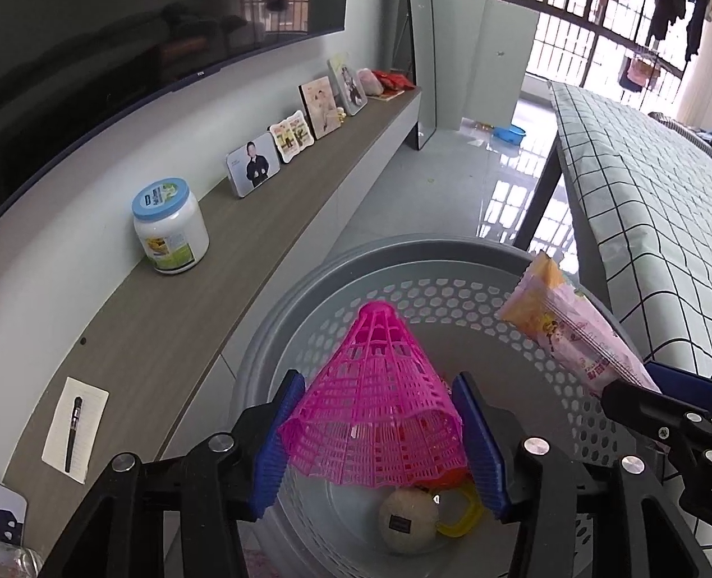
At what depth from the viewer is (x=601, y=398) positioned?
0.12 metres

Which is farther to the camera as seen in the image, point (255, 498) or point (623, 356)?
point (623, 356)

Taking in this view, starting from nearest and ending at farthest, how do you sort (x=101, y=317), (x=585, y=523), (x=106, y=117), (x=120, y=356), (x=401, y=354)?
(x=401, y=354), (x=585, y=523), (x=106, y=117), (x=120, y=356), (x=101, y=317)

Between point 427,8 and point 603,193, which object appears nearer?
point 603,193

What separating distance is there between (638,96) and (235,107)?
12.724 feet

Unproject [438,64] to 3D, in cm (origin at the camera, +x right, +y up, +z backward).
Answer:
(50.0, 142.7, -179.1)

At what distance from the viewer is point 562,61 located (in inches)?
104.27

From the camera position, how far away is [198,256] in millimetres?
653

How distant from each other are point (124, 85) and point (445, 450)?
2.085 feet

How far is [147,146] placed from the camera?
0.58m

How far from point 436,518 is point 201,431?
42.6 cm

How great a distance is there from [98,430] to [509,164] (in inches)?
87.84

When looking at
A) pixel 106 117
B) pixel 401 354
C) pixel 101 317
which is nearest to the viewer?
pixel 401 354

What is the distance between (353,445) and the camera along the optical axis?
11.6 centimetres

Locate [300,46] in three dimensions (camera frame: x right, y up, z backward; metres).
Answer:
(-0.198, 0.807, -0.927)

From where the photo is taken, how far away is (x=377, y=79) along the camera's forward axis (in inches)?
51.80

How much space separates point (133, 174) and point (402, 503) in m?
0.73

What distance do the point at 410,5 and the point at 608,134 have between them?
1424 mm

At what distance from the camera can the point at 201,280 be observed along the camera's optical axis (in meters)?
0.64

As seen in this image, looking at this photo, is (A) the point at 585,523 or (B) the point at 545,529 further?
(A) the point at 585,523

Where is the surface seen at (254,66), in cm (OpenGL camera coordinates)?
(-29.2, 61.8, -78.2)

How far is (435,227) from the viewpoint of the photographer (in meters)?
1.39

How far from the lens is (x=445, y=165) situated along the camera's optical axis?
5.783ft
